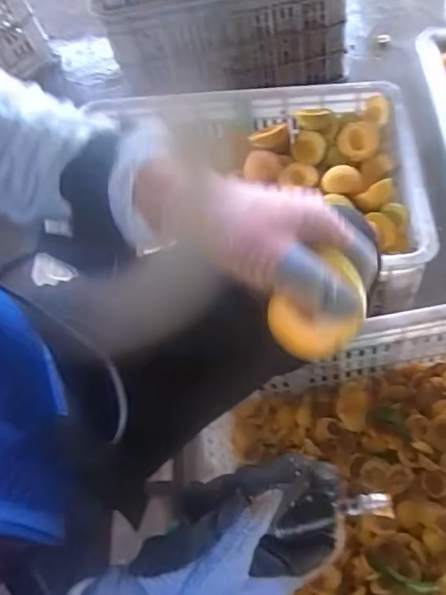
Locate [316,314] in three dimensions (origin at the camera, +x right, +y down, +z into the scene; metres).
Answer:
(0.058, 0.010, 0.308)

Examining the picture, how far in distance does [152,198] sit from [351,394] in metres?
0.468

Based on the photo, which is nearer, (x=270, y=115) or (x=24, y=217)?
(x=24, y=217)

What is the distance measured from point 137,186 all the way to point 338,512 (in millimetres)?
232

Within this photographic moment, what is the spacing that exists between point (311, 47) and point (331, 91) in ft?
1.270

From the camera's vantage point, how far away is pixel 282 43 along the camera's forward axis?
1.138m

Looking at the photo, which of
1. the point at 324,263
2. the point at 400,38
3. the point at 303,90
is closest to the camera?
the point at 324,263

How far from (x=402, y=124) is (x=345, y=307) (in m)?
0.597

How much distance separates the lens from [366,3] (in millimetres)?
1401

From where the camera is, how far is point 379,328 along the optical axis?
61.5 centimetres

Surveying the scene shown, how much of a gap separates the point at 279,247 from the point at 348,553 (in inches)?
19.91

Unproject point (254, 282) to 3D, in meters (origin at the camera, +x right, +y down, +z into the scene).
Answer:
(0.021, -0.010, 0.311)

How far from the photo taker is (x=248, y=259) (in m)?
0.304

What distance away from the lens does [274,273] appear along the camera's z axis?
0.990 feet

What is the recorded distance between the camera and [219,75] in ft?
3.944

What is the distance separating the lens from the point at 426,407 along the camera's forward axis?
0.688m

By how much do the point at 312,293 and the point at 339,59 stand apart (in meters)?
1.062

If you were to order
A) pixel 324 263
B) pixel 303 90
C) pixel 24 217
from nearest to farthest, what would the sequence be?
pixel 324 263, pixel 24 217, pixel 303 90

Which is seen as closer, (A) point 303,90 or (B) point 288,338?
(B) point 288,338

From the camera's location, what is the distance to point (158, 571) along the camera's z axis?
30.2 centimetres

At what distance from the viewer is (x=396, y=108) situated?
2.589ft

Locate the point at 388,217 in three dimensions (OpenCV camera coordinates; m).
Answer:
(0.252, -0.122, 0.746)

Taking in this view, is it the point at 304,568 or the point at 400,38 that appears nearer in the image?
the point at 304,568
